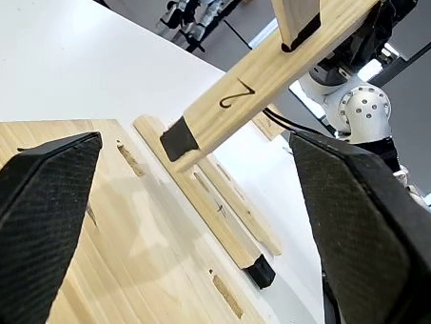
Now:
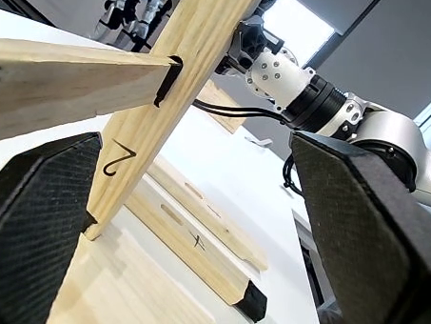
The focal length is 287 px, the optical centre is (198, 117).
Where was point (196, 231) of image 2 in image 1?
[220, 201]
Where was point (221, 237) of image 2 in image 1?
[242, 217]
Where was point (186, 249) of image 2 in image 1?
[209, 211]
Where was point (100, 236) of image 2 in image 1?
[142, 178]
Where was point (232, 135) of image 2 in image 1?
[270, 142]
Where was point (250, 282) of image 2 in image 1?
[262, 256]
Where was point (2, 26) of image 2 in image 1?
[84, 9]
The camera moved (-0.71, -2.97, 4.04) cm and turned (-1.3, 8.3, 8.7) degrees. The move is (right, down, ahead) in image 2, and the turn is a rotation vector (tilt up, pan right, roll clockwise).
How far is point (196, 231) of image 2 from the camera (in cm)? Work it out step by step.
In image 1: (220, 201)
Lens distortion: small
Without the rotation = (220, 201) rotated by (1.3, -8.3, -8.7) degrees = (190, 193)
Parallax in y = 193 - 231 = -38 px
Pixels from centre = 193 - 117 = 76 px
Depth = (focal length · move down - pixels from centre · move ahead) / parallax = (287 · (-2.97) - 76 · 4.04) / (-38) = (-852.39 - 307.04) / (-38) = -1159.43 / (-38) = 30.5 cm
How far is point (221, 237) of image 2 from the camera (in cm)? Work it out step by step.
In image 1: (242, 217)
Lens distortion: small
Without the rotation = (242, 217) rotated by (1.3, -8.3, -8.7) degrees = (214, 204)
Parallax in y = 204 - 237 = -33 px
Pixels from centre = 204 - 117 = 87 px
Depth = (focal length · move down - pixels from centre · move ahead) / parallax = (287 · (-2.97) - 87 · 4.04) / (-33) = (-852.39 - 351.48) / (-33) = -1203.87 / (-33) = 36.5 cm
